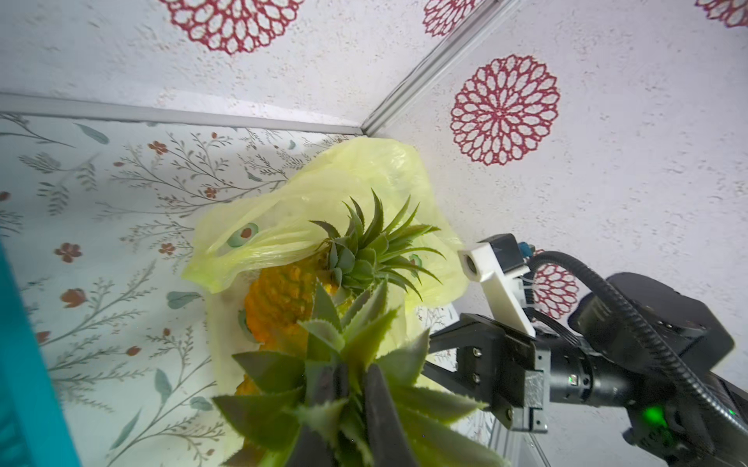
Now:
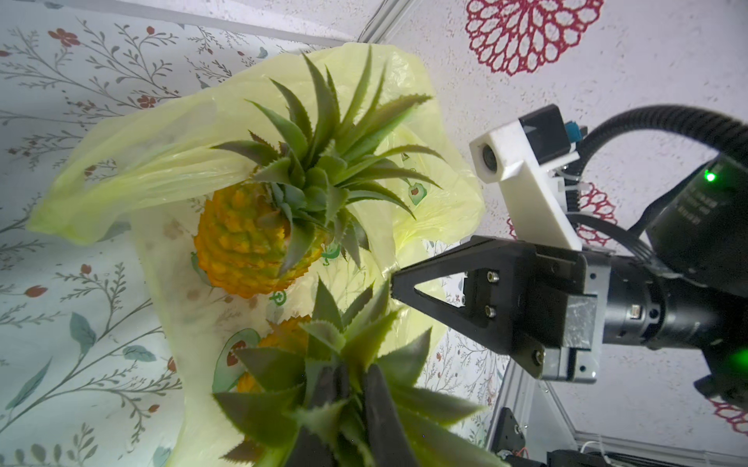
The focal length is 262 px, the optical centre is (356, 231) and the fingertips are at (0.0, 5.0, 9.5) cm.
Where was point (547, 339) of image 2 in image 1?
[514, 401]
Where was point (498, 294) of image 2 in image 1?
[481, 365]
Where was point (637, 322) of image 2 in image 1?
[576, 387]
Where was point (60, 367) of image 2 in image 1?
[147, 415]
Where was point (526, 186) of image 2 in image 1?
[496, 287]
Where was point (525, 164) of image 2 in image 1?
[495, 274]
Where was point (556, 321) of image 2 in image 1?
[519, 388]
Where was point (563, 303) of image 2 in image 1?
[522, 375]
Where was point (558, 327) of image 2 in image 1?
[520, 392]
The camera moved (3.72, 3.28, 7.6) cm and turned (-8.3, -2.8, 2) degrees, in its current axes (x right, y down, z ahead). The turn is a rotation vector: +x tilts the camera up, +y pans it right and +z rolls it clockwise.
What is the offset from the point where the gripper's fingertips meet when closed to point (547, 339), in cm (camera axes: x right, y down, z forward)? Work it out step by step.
Match in image 1: (514, 401)
Lens distortion: small, but non-square pixels can throw off triangulation
Depth ≈ 14.8 cm
Right of the camera ≈ 10.9 cm
Down from the camera ≈ 5.8 cm
Offset = (right, down, depth) - fingertips = (10.9, 5.8, 14.8) - (0.0, 5.0, 9.5) = (10.9, 0.8, 5.3) cm
Between the fingers? no
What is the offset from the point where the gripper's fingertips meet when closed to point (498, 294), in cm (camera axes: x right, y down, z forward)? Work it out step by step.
Match in image 1: (481, 365)
Lens distortion: small, but non-square pixels can throw off triangulation
Depth ≈ 16.6 cm
Right of the camera ≈ 9.1 cm
Down from the camera ≈ 3.8 cm
Offset = (right, down, depth) - fingertips = (9.1, 3.8, 16.6) - (0.0, 5.0, 9.5) = (9.1, -1.2, 7.1) cm
Between the fingers? no
